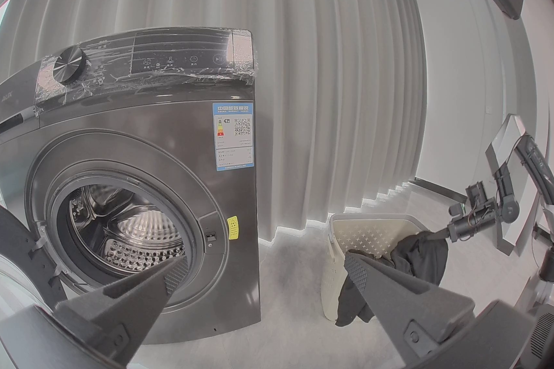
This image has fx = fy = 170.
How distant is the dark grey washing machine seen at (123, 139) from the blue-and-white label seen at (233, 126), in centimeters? Approximately 17.3 cm.
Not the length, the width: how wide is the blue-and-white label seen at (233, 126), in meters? It measures about 0.063 m.
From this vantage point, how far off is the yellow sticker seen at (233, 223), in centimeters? The camera is 31.6 cm from the yellow sticker seen at (233, 223).
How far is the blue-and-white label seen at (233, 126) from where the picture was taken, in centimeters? Approximately 26.2 cm.
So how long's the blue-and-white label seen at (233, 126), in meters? I make the blue-and-white label seen at (233, 126) about 0.109 m.
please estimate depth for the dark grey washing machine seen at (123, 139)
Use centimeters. 20.5 cm.
